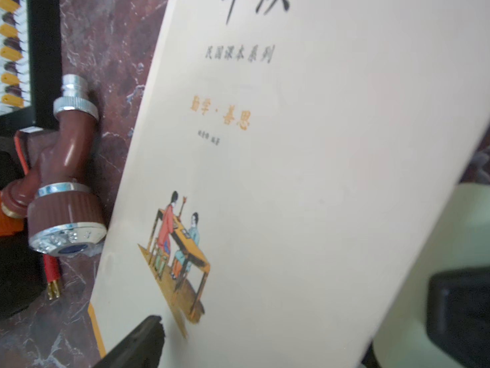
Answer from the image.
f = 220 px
Q: Give the lateral move that would center the gripper on the brown nozzle.
A: Left: 128 mm
Q: How much farther forward along the gripper's axis is the brown nozzle than the fingertips?
A: 60 mm
Q: wrist view, fingers at the brown nozzle, up or down?
A: Up
